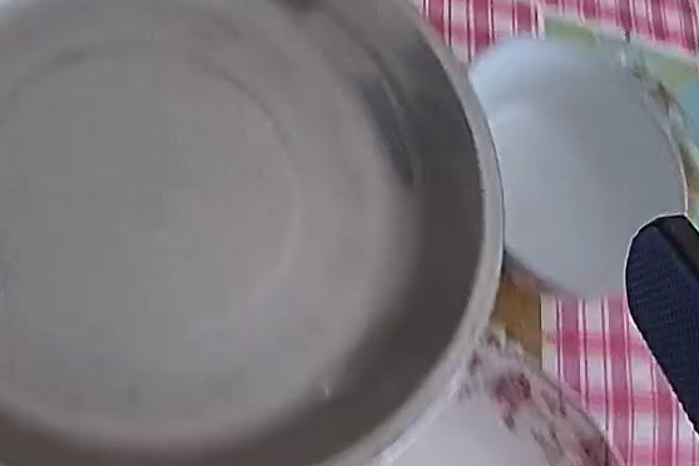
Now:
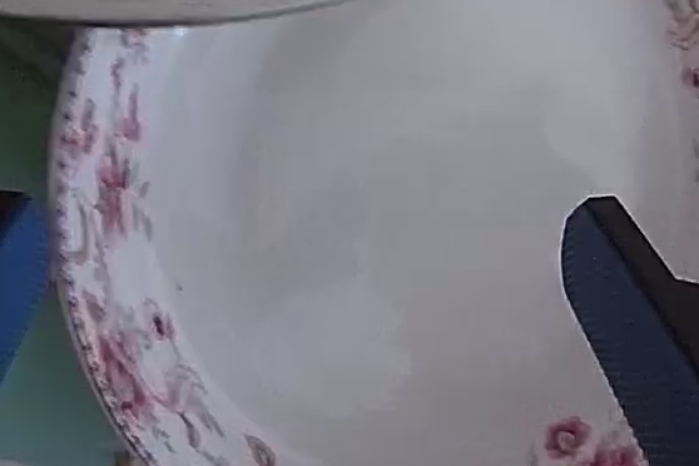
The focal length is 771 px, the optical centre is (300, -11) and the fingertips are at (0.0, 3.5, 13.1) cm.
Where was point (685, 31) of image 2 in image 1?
[551, 453]
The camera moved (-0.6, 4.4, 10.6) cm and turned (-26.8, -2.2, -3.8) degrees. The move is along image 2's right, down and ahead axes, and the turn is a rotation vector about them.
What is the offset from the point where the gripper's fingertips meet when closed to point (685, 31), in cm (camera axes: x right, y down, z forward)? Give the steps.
Match in image 1: (551, 453)
Lens distortion: large, but it has little effect on this depth
With the camera's turn undone = (551, 453) rotated by (26.8, 2.2, 3.8) degrees = (529, 63)
Shift in x = 529 - 685 = -156 px
Pixels from centre = 529 - 300 = 229 px
Depth = (focal length × move right - pixels from centre × move ahead) / shift = (771 × (-0.6) - 229 × 10.6) / (-156) = (-462.6 - 2427.4) / (-156) = -2890 / (-156) = 18.5 cm
Right of the camera ≈ 10.1 cm
Down from the camera ≈ 1.1 cm
From the fingertips = (right, down, depth) - fingertips = (10.1, 1.1, 18.5) - (0.0, 3.5, 13.1) = (10.1, -2.4, 5.4) cm
Between the fingers? no
